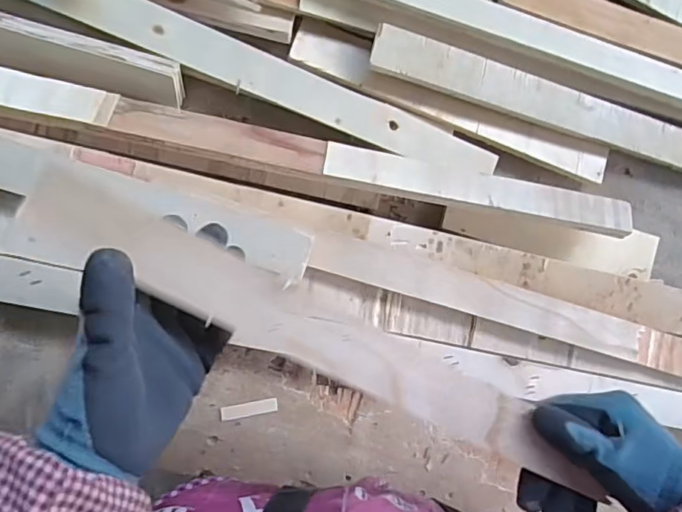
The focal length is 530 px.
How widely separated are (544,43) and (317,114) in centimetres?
22.2

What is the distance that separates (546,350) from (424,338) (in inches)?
4.82

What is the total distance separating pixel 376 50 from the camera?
479 mm

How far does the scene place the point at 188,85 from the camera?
510mm

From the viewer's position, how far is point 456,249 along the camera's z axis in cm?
50.6

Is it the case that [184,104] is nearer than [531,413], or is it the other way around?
[531,413]

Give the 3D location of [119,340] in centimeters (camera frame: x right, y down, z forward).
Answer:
(-11.0, 4.2, 28.5)

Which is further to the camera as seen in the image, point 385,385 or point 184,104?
point 184,104

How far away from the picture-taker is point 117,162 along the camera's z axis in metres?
0.478

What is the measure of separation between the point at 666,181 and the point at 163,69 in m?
0.509

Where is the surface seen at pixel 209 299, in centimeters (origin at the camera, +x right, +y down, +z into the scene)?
(-7.6, 2.6, 33.0)

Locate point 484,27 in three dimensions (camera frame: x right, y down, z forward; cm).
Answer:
(13.4, -21.2, 47.6)

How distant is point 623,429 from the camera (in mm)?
335

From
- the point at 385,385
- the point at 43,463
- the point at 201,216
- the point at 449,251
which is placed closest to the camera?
the point at 43,463

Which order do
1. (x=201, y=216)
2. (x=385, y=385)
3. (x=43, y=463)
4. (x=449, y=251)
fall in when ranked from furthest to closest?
(x=449, y=251)
(x=201, y=216)
(x=385, y=385)
(x=43, y=463)

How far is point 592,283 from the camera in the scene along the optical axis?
1.673 ft

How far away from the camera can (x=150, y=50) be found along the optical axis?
0.472 meters

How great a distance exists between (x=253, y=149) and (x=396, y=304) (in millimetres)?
189

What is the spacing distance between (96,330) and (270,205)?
232 millimetres

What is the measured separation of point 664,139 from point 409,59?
27.7cm

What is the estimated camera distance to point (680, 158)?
51.2 cm

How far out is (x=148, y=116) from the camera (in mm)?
473
